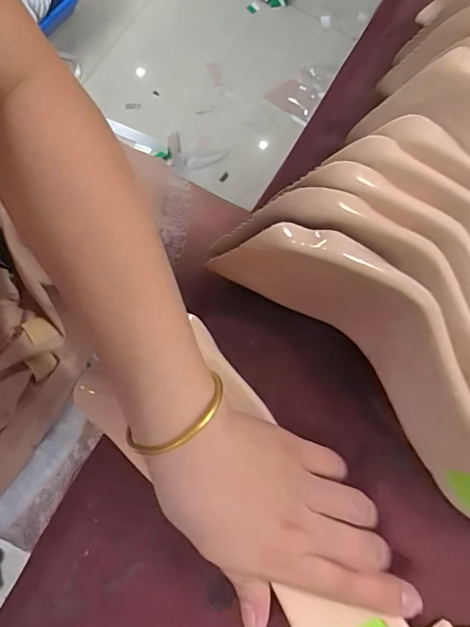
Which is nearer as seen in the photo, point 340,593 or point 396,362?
point 340,593

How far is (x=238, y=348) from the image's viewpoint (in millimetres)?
339

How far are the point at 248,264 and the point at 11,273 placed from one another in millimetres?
215

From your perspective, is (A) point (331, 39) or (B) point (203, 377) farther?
(A) point (331, 39)

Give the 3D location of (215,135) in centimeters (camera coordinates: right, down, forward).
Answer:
(-4.6, -42.8, 105.9)

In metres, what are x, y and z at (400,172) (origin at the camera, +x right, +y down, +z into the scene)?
(0.094, -0.083, 0.274)

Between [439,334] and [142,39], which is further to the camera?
[142,39]

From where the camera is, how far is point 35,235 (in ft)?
0.749

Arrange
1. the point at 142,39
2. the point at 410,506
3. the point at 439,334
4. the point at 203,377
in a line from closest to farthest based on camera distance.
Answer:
the point at 203,377, the point at 439,334, the point at 410,506, the point at 142,39

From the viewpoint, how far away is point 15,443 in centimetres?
35.7

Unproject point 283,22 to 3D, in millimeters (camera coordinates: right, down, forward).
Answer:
(127, -747, 1109)

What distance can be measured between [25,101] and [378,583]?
1.006 ft

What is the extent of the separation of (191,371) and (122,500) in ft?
0.413

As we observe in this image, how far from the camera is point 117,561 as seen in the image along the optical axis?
12.35 inches

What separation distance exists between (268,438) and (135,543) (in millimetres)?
114

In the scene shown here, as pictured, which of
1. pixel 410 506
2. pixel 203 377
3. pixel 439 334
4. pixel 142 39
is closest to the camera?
pixel 203 377

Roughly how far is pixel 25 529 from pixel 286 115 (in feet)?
3.278

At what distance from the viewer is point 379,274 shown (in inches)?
10.79

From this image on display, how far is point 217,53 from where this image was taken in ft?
3.594

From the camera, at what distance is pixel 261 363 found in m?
0.342

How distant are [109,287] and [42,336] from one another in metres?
0.200

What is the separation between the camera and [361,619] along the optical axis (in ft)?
0.969

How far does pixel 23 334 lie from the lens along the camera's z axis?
38.2cm
